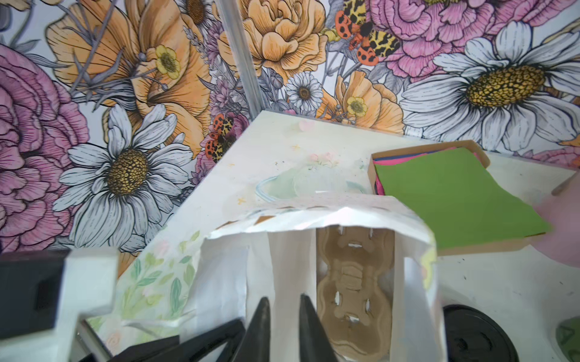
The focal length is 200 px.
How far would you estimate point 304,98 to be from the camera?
0.656m

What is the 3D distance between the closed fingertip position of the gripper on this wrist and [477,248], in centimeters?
40.5

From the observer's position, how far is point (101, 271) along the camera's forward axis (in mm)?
103

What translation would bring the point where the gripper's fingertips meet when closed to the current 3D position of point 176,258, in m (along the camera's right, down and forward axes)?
(-0.245, 0.093, 0.370)

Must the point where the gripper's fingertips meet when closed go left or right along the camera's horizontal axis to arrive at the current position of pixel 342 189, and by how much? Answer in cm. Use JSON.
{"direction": "right", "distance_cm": 14.0}

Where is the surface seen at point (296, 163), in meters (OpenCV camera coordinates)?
(0.033, -0.070, 0.557)

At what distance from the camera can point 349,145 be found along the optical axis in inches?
22.02

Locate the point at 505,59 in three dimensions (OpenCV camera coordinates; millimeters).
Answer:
(403, -227, 371)

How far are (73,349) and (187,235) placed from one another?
1.390ft

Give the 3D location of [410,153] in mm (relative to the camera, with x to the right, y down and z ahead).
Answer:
(281, -79, 453)

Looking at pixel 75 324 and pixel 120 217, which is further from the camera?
pixel 120 217

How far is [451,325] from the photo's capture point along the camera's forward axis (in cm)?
27.6

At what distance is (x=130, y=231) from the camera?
1.668 feet

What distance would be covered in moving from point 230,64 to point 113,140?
0.381 m

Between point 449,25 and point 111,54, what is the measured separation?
0.634 m

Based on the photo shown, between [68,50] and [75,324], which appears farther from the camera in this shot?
[68,50]

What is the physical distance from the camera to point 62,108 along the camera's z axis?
35.0 cm

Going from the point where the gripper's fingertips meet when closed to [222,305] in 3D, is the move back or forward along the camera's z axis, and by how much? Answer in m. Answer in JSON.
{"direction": "forward", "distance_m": 0.060}

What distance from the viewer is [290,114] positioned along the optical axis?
0.737 m

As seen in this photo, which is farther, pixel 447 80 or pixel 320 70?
pixel 320 70

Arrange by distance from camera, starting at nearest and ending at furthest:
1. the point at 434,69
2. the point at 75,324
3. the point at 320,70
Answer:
the point at 75,324 < the point at 434,69 < the point at 320,70

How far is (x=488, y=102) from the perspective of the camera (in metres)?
0.426

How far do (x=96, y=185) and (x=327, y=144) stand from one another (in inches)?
21.57

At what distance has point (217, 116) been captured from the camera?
63.5cm

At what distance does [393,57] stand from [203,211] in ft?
1.862

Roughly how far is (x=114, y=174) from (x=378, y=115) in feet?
2.198

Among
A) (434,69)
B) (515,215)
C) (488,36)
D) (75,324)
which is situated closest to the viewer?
(75,324)
